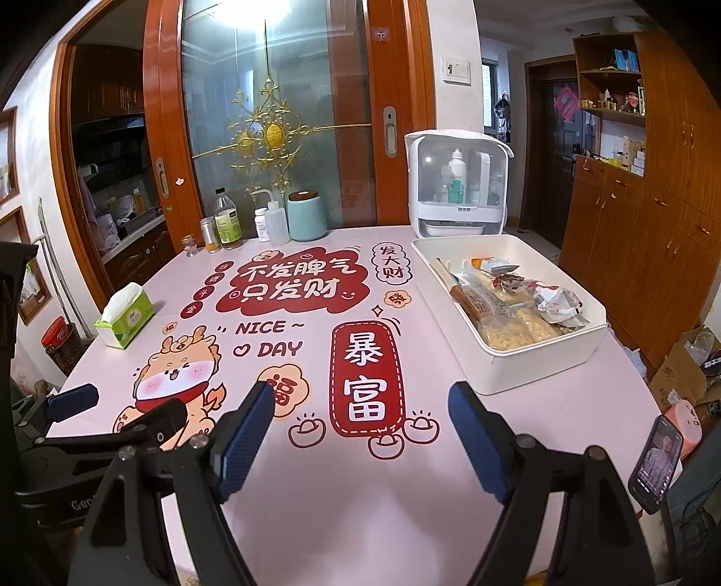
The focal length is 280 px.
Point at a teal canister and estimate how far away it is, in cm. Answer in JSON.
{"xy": [306, 216], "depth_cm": 72.7}
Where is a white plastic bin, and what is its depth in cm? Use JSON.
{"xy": [491, 371], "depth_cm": 27.8}
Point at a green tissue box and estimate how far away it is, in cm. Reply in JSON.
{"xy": [139, 314], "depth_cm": 46.5}
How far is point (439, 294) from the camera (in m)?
0.39
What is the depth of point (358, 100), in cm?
64.1
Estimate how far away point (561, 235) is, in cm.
232.3
